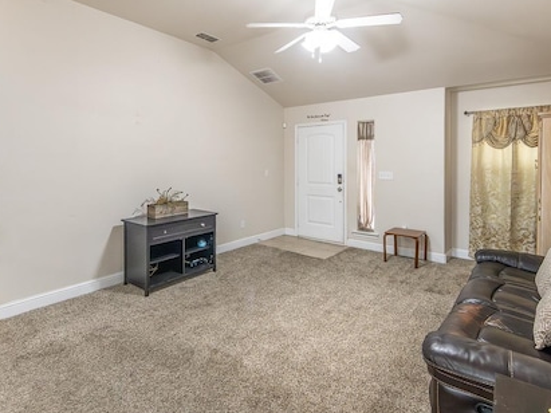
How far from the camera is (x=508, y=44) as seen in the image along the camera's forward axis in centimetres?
432

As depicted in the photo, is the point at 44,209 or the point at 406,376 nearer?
the point at 406,376

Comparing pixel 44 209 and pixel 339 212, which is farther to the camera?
pixel 339 212

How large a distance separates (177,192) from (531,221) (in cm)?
443

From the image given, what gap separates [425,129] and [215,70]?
118 inches

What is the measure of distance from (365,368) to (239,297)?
1.53 meters

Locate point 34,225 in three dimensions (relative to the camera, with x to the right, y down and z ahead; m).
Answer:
(-2.22, 0.18, 3.16)

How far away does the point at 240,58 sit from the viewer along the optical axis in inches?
206

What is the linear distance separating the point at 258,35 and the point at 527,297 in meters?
3.74

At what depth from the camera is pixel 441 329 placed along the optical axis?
2.21 m

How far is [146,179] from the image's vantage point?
166 inches

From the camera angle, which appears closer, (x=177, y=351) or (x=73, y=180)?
(x=177, y=351)

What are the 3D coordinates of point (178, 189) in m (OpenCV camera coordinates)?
(-1.24, -0.21, 4.66)

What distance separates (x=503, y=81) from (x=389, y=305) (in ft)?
10.8

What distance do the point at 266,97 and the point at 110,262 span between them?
3770 millimetres

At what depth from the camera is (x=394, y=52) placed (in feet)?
15.4

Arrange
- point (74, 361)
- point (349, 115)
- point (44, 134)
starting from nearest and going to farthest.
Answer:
point (74, 361) → point (44, 134) → point (349, 115)

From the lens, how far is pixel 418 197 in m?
5.65

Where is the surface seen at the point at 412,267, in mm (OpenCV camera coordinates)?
(1689, 776, 5123)

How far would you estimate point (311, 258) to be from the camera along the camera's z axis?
5.43 meters

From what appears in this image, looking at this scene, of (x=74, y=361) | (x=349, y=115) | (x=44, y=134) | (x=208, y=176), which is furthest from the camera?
(x=349, y=115)

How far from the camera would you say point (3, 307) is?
291 centimetres

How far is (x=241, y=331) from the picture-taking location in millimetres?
2996
